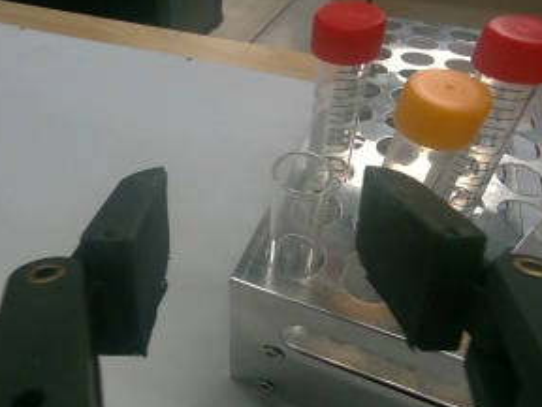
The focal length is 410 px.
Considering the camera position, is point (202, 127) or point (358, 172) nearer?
point (358, 172)

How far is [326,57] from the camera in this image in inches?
4.82

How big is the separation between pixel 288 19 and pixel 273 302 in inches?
96.02

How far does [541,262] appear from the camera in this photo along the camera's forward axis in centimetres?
7.4

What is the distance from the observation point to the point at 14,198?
24.0cm

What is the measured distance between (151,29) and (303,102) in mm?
251

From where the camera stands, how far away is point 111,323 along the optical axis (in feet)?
0.251

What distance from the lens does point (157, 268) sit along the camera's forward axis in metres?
0.090

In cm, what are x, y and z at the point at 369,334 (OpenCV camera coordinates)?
(2.8, 3.7, 11.9)

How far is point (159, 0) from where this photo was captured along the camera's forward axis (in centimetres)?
140.3

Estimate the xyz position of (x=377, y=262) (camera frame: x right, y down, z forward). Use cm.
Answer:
(2.4, 1.3, 9.5)

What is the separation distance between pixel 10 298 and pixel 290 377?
11.6 centimetres

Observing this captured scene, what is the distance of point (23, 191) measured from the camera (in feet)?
0.802

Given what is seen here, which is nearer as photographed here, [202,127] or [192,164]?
[192,164]

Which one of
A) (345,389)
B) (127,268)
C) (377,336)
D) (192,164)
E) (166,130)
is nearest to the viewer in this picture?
(127,268)

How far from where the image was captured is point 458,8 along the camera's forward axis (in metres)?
1.290

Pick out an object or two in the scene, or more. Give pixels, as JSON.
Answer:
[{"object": "uncapped clear tube", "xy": [298, 211]}]
